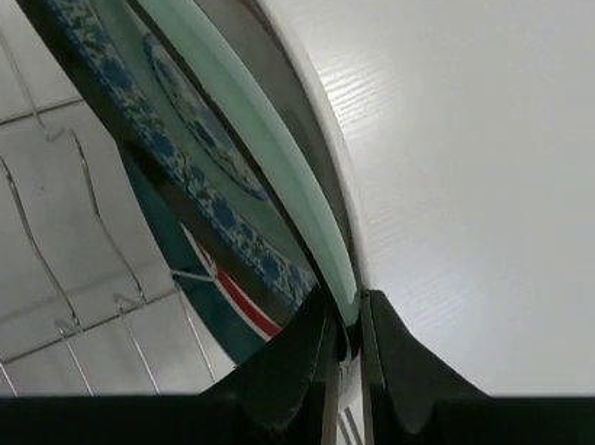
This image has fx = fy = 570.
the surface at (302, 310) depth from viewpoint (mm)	121
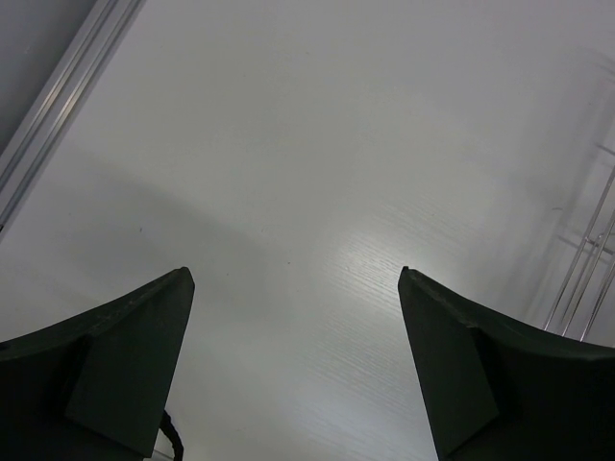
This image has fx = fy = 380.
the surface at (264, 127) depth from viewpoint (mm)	362
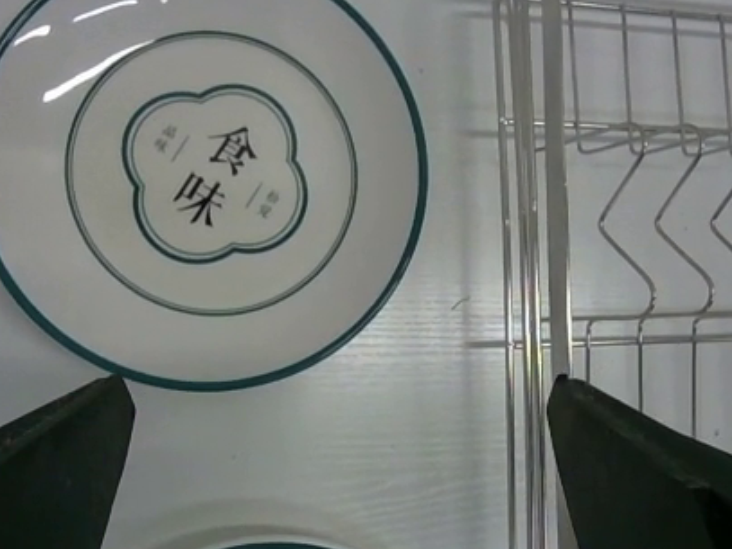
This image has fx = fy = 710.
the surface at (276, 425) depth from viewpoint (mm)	330
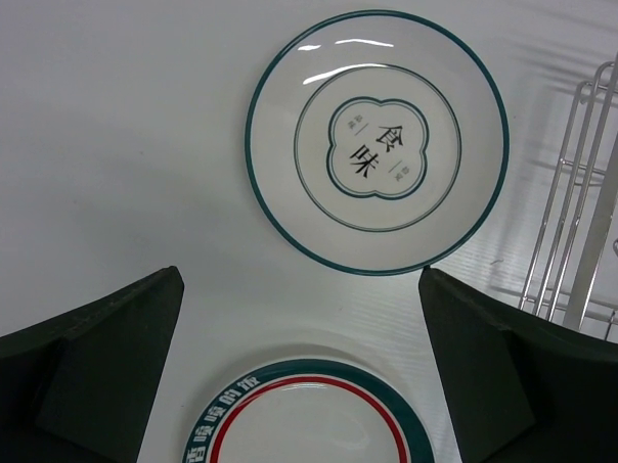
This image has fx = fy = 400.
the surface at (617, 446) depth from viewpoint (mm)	58
